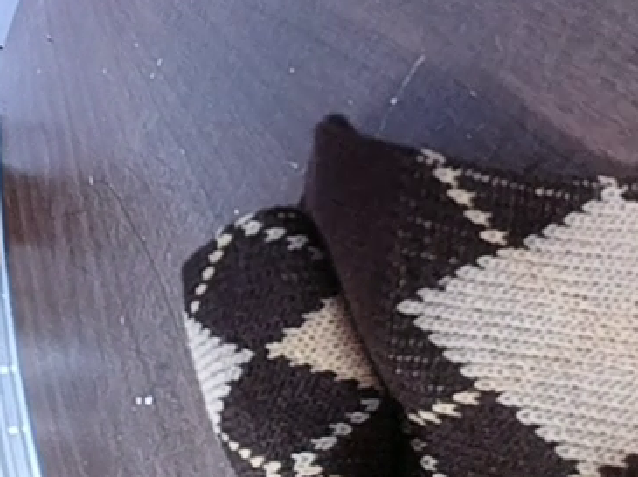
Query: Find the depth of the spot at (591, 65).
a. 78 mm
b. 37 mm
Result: a
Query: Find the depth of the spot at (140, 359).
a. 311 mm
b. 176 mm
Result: b
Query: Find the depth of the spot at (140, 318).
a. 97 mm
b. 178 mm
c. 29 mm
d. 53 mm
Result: b
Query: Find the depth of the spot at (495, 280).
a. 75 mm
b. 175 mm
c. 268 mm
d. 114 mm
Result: a
